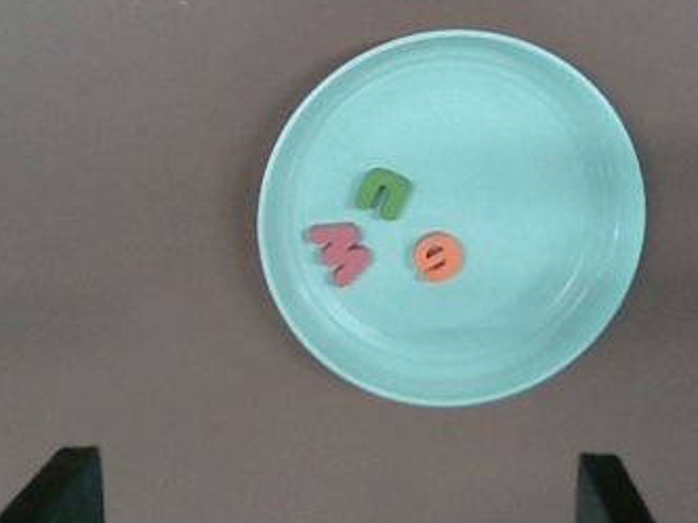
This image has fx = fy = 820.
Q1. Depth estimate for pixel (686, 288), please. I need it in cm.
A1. 44.8

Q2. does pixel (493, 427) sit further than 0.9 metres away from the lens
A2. no

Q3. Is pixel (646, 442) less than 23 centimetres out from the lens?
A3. no

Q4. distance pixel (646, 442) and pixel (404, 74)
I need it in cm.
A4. 25.7

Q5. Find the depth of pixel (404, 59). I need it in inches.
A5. 15.7

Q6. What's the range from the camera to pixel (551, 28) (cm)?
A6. 40.5

